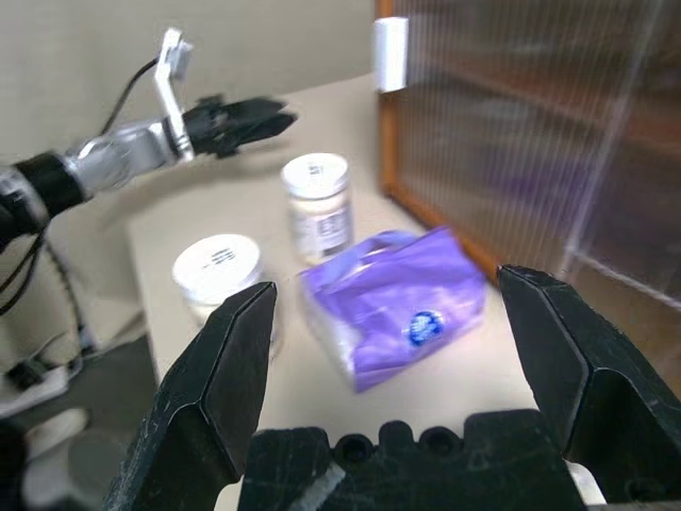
Seen from the camera, the spot at pixel <21, 193> lies at a depth of 36.9 cm.
Seen from the camera, the spot at pixel <228, 143> lies at a depth of 46.6 cm.
Seen from the camera, the spot at pixel <368, 325> lies at a depth of 27.9 cm.
Seen from the camera, the purple box located at <394, 310> lies at a depth of 28.2 cm.
Seen from the camera, the spot at pixel <297, 215> lies at a depth of 38.8 cm.
Seen from the camera, the spot at pixel <228, 259> lies at a depth of 27.5 cm.
The real-world distance between the spot at pixel <551, 375> and the purple box located at <394, 310> is approximately 20.4 cm.
